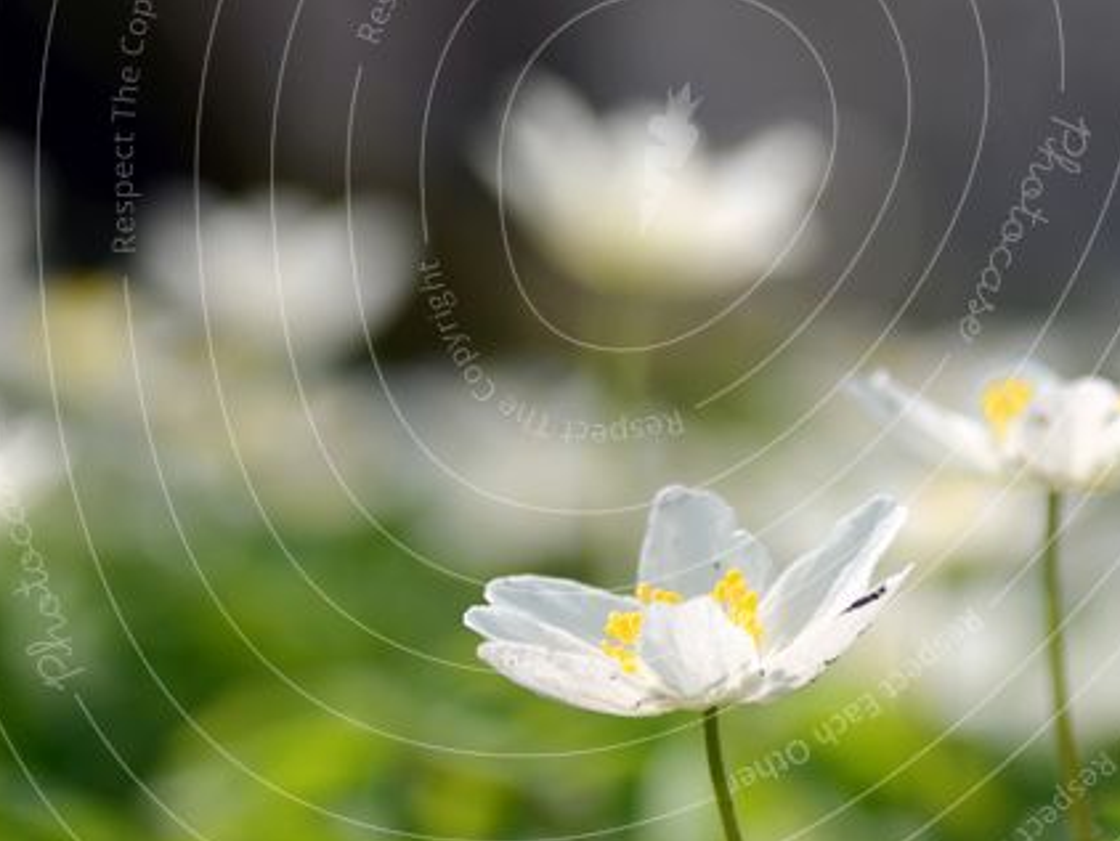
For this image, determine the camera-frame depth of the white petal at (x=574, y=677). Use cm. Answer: about 26.9 centimeters
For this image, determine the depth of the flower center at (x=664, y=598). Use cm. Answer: about 28.0 centimeters
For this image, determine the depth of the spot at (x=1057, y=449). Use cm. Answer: about 30.5 centimeters
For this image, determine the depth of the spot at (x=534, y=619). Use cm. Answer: about 28.0 centimeters
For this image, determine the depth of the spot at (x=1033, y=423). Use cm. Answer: about 30.5 centimeters
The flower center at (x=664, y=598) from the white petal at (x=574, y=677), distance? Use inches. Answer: about 0.6 inches
